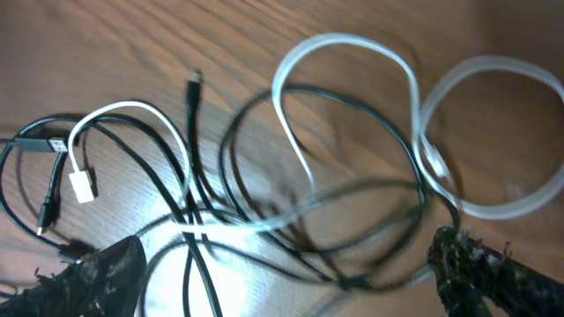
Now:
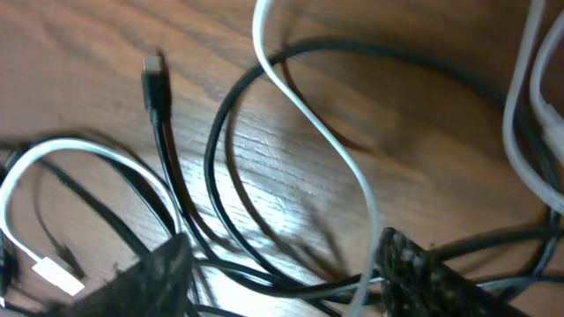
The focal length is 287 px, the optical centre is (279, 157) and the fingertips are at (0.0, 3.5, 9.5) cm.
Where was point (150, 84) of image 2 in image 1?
[191, 91]
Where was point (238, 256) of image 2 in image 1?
[227, 211]
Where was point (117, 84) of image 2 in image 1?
[170, 89]
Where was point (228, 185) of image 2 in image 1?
[229, 164]
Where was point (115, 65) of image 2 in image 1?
[171, 78]
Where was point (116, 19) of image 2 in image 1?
[178, 50]
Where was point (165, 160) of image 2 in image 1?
[190, 140]
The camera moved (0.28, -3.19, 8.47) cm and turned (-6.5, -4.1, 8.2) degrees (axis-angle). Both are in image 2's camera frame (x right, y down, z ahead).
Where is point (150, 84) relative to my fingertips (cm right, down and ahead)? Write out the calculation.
In image 1: (191, 91)
Lens distortion: small
Corrected for the turn = (191, 91) rotated by (6.5, 4.1, -8.2) degrees = (200, 70)
Shift in x = 200 - 150 = 50 px
Pixels from centre = 200 - 279 = -79 px
Depth = (focal length × move right - pixels from centre × move ahead) / shift = (287 × 0.28 - (-79) × 8.47) / 50 = (80.36 - (-669.13)) / 50 = 749.49 / 50 = 15.0 cm
Right of the camera = (x - centre x) × depth / focal length = (150 - 279) × 15.0 / 287 = -6.7 cm
Down from the camera = (y - centre y) × depth / focal length = (84 - 157) × 15.0 / 287 = -3.8 cm
From the fingertips = (right, down, depth) - fingertips = (-6.7, -3.8, 15.0) - (0.0, 3.5, 9.5) = (-6.7, -7.3, 5.5) cm
Is that point where the fingertips would close? no
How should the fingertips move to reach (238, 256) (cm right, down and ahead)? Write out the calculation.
In image 1: (227, 211)
Lens distortion: small
Corrected for the turn = (227, 211) rotated by (6.5, 4.1, -8.2) degrees = (254, 183)
Shift in y = 183 - 256 = -73 px
Pixels from centre = 183 - 157 = 26 px
Depth = (focal length × move down - pixels from centre × move ahead) / shift = (287 × (-3.19) - 26 × 8.47) / (-73) = (-915.53 - 220.22) / (-73) = -1135.75 / (-73) = 15.6 cm
Right of the camera = (x - centre x) × depth / focal length = (238 - 279) × 15.6 / 287 = -2.2 cm
Down from the camera = (y - centre y) × depth / focal length = (256 - 157) × 15.6 / 287 = 5.4 cm
From the fingertips = (right, down, depth) - fingertips = (-2.2, 5.4, 15.6) - (0.0, 3.5, 9.5) = (-2.2, 1.9, 6.1) cm
Is that point where the fingertips would close? no
